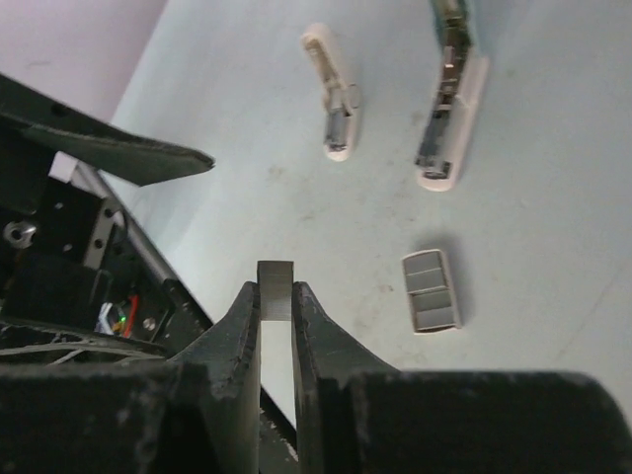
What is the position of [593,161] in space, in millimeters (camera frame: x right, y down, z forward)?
(169, -46, 272)

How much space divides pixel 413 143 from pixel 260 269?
0.240 meters

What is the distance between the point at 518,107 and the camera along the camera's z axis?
0.998 feet

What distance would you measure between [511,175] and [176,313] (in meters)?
0.359

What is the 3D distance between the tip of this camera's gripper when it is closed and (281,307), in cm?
0.7

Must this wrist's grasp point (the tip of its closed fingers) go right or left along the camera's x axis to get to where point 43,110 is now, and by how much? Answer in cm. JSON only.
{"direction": "left", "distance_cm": 12.3}

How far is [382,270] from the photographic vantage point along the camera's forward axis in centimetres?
33.9

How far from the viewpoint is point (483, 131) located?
0.315 meters

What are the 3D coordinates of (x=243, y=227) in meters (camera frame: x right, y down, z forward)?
(-0.076, -0.010, 0.439)

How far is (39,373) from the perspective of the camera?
3.3 cm

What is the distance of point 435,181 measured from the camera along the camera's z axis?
0.319 metres

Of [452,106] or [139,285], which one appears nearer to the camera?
[452,106]

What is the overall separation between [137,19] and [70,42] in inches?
4.39

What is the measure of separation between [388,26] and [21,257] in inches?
13.40

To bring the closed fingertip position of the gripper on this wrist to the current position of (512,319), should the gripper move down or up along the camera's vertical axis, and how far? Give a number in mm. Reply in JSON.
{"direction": "down", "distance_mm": 34}

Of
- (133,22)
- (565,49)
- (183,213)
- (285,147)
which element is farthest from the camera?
(133,22)

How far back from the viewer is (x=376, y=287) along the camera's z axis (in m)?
0.339

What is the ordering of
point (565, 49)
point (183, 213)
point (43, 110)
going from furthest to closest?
point (183, 213) → point (565, 49) → point (43, 110)

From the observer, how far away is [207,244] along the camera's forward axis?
467 millimetres

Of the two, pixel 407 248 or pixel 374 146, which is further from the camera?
pixel 374 146

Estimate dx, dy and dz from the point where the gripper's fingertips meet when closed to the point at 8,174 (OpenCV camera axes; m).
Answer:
(-0.144, -0.050, 0.055)

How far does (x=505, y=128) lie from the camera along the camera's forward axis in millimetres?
306

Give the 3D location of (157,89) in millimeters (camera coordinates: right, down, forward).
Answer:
(-231, -215, 600)

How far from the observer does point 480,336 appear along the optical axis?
29.0 centimetres

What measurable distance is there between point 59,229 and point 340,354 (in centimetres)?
21.8

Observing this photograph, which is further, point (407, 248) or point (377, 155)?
point (377, 155)

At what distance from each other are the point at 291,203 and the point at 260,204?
0.042 metres
